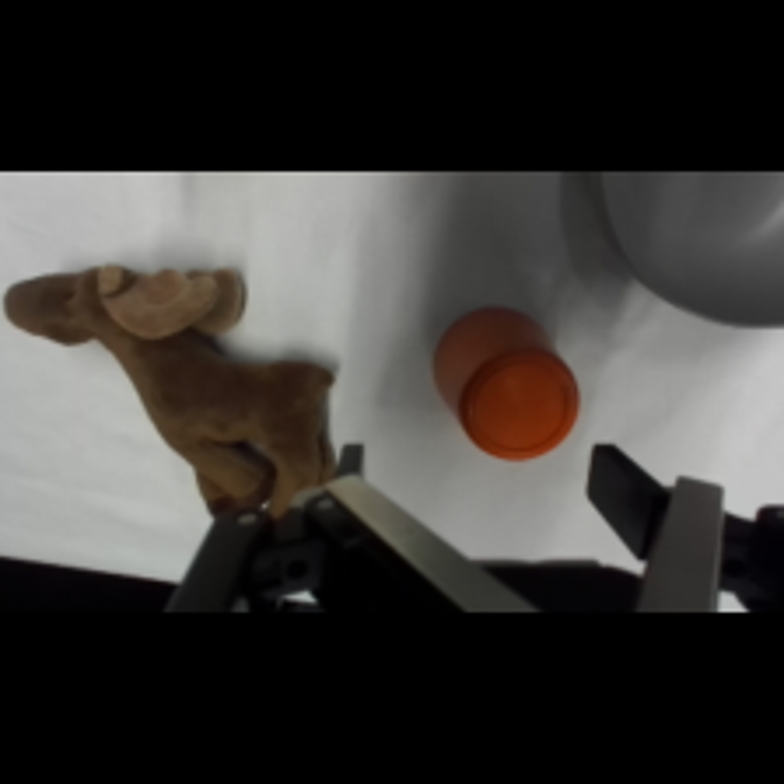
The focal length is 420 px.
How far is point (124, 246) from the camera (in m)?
0.269
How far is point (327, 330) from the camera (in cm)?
27.8
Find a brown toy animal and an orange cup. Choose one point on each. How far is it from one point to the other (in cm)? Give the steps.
Brown toy animal: at (208, 407), depth ~ 24.3 cm
Orange cup: at (495, 369), depth ~ 20.7 cm
Offset across the image ~ 15.7 cm
Depth offset = 24.3 - 20.7 = 3.6 cm
Total distance = sqrt(offset across the image**2 + depth offset**2) = sqrt(15.7**2 + 3.6**2) = 16.1 cm
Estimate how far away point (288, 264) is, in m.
0.267
